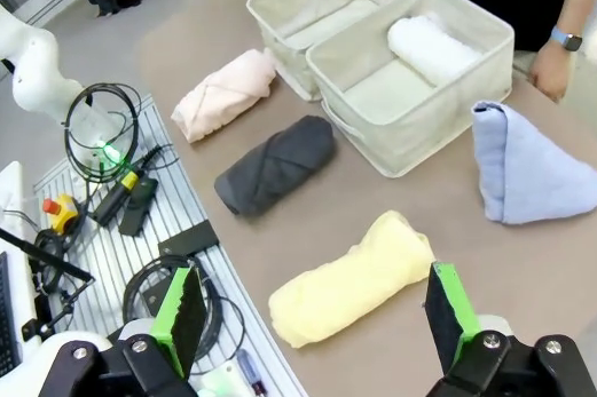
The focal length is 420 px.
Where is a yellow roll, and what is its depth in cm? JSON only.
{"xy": [312, 308], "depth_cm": 49.6}
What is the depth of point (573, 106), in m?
1.617
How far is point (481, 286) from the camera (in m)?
0.521
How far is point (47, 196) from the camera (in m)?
1.056
